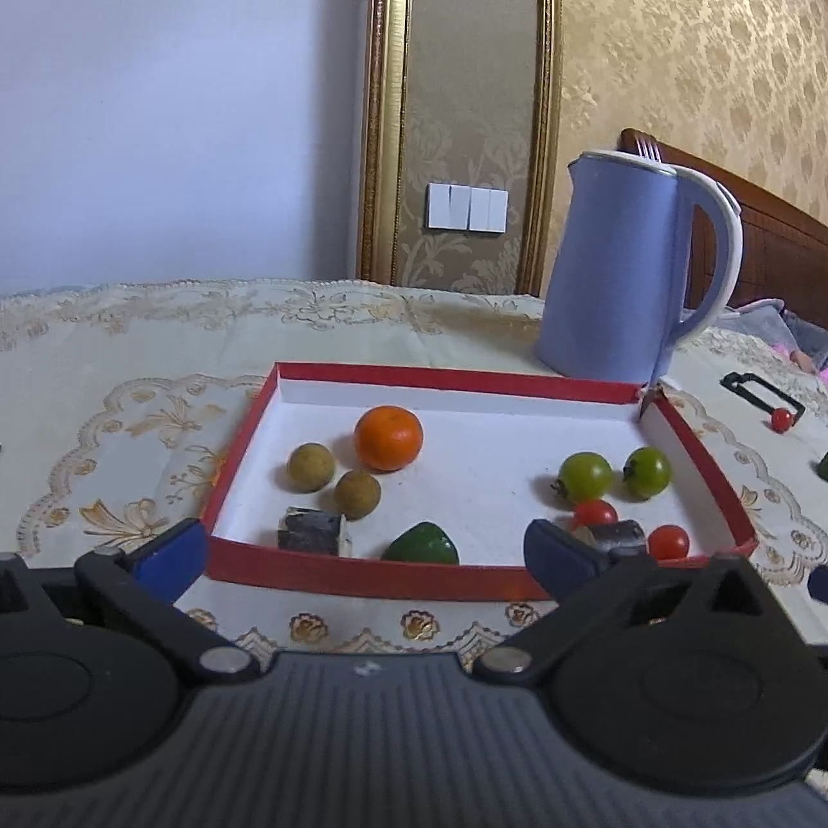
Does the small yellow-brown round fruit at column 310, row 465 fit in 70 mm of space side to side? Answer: yes
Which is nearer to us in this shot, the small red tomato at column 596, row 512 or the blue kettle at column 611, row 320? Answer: the small red tomato
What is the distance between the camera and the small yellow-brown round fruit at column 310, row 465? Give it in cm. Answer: 27.4 cm
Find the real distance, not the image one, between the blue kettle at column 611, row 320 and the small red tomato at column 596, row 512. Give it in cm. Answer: 23.1 cm
